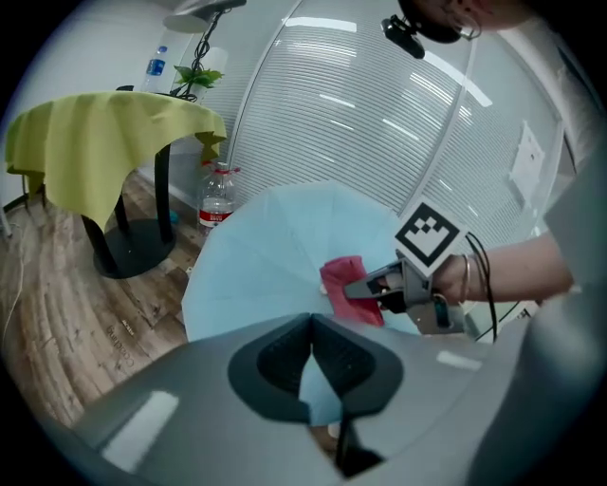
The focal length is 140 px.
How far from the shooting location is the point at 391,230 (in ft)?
1.30

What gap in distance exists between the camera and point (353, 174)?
69.5 centimetres

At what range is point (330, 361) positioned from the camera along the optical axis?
80 mm

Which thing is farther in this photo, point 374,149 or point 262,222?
point 374,149

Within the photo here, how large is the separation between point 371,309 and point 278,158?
0.86m

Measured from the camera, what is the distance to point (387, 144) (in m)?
0.58

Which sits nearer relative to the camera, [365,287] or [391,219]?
[365,287]

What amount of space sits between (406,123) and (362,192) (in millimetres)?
429

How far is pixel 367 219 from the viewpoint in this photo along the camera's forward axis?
402mm

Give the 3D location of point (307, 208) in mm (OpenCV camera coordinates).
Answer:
(7, -99, 409)

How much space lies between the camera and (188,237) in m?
0.86

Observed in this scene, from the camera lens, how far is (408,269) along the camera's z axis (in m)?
0.15

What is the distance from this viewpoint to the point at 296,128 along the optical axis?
2.167ft

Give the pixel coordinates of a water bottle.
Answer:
(216, 195)

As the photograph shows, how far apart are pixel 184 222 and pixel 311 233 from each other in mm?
1154

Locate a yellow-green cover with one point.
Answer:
[105,143]

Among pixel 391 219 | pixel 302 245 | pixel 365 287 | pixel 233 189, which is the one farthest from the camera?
pixel 233 189

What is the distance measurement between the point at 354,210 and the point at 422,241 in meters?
0.30

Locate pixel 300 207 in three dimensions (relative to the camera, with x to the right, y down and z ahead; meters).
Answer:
(-0.015, -0.102, 0.413)
